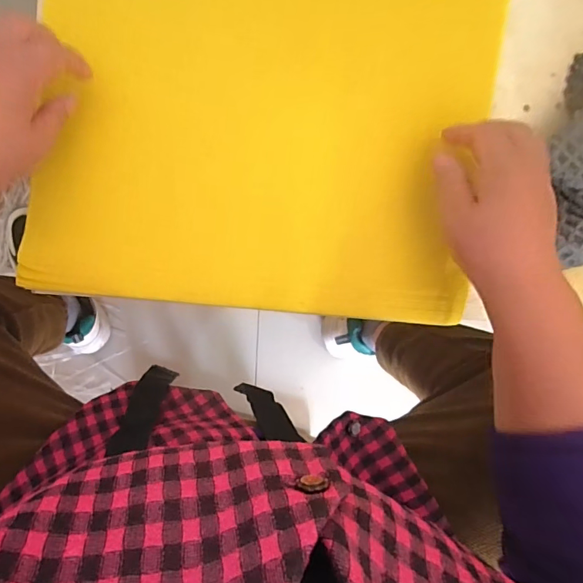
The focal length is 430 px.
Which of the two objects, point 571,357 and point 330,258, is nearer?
point 571,357

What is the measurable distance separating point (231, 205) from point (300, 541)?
0.865 feet

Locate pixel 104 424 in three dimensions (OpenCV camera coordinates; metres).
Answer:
(-0.164, 0.116, 0.344)

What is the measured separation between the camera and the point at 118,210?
0.33 meters

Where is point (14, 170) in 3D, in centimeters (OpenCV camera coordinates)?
(-17.7, -7.7, 25.1)

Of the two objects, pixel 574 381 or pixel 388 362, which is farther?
pixel 388 362

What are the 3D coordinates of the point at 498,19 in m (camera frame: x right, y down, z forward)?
(0.158, -0.216, 0.394)

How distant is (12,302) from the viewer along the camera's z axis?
40.6 centimetres

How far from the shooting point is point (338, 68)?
36.8 cm

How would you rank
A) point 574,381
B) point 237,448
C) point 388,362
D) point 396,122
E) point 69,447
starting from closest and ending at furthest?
point 237,448 < point 574,381 < point 69,447 < point 396,122 < point 388,362

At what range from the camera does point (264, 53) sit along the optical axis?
0.36 m

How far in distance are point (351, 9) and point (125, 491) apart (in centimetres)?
38.5

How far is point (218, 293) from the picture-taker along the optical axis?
13.91 inches

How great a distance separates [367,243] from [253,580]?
0.27 metres

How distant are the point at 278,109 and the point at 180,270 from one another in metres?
0.15

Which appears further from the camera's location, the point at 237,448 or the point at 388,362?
the point at 388,362

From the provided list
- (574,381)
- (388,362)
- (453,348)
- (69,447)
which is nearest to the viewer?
(574,381)

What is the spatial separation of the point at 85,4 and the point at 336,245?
269 mm

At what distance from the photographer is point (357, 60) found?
0.37 meters

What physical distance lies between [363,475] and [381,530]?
184 mm

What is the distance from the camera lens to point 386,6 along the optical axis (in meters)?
0.37

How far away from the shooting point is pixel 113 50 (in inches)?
12.68

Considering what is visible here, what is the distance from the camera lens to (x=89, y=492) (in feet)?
0.60
